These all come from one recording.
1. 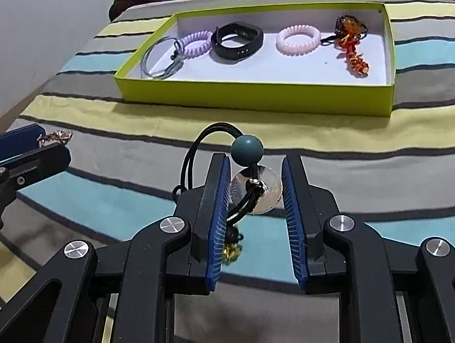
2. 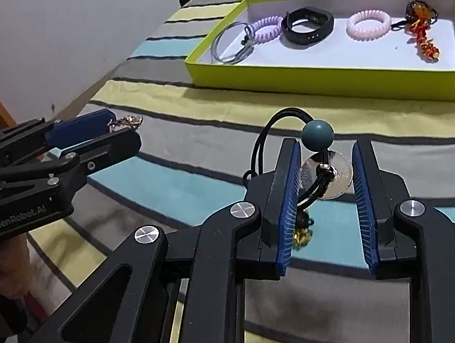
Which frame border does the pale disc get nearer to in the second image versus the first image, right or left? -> right
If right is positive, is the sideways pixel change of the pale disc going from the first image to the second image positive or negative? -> positive
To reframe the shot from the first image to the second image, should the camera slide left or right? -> left
